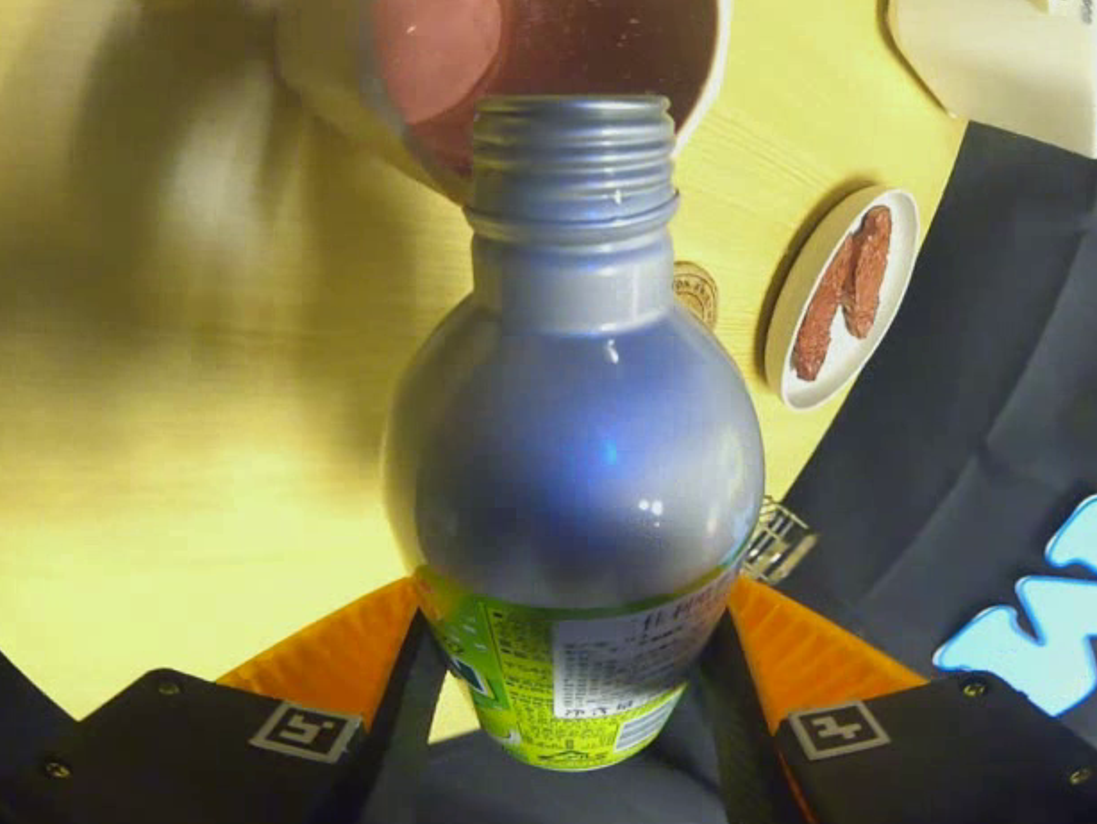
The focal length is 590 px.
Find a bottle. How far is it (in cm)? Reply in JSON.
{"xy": [570, 435], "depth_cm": 7.2}
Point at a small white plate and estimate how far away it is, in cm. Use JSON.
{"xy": [849, 351], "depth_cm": 48.9}
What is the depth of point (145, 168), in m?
0.154
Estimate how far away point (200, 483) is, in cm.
22.1
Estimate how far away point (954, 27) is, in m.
0.262
